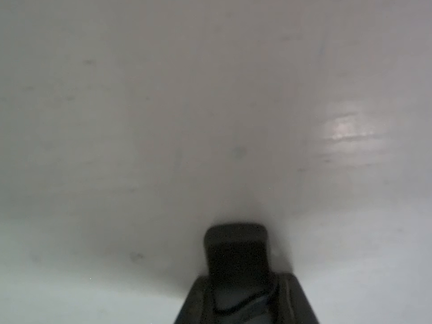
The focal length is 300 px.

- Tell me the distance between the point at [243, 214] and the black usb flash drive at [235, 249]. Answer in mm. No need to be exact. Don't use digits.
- nine millimetres
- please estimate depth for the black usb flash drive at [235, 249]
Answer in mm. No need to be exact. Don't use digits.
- seventy-nine millimetres
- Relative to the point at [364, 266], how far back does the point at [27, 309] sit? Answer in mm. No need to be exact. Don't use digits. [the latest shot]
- twenty millimetres
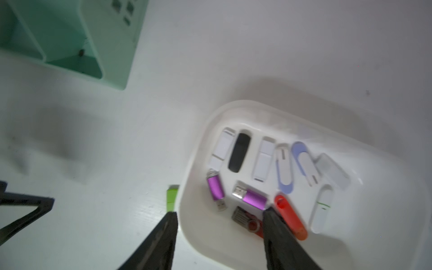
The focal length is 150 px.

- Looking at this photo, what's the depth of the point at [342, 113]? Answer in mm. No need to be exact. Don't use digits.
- two hundred fifteen millimetres
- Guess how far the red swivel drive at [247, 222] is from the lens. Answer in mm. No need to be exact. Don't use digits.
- two hundred ten millimetres
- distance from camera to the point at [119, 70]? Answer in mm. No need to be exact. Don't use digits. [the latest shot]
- two hundred seven millimetres
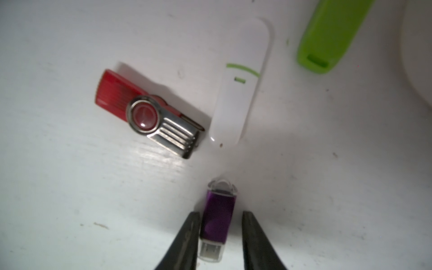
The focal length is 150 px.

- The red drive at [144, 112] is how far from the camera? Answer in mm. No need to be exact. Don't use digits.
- seventy millimetres
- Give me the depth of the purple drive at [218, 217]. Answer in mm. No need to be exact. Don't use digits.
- eighty-seven millimetres
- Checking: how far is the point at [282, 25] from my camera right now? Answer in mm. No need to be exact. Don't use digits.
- sixty-eight millimetres
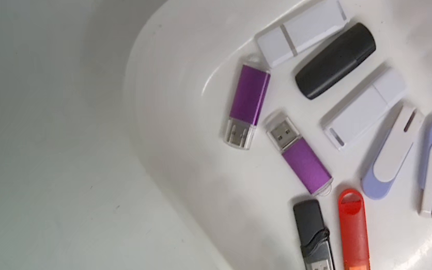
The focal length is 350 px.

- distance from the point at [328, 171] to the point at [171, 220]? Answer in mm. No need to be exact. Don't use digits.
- one hundred eight millimetres
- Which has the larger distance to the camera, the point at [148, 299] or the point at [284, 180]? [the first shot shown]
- the point at [148, 299]
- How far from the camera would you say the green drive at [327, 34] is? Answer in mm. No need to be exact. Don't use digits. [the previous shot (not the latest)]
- sixty-six millimetres
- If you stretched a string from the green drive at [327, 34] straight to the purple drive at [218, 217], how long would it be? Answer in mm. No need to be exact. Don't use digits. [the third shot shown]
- ninety-nine millimetres
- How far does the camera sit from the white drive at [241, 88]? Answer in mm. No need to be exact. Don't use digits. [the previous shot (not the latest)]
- seventy-four millimetres
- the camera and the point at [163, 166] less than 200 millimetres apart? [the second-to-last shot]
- yes
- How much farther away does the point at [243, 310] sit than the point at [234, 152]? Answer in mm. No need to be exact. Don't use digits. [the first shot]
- twenty-two millimetres
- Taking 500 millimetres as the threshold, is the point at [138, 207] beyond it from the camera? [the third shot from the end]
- no
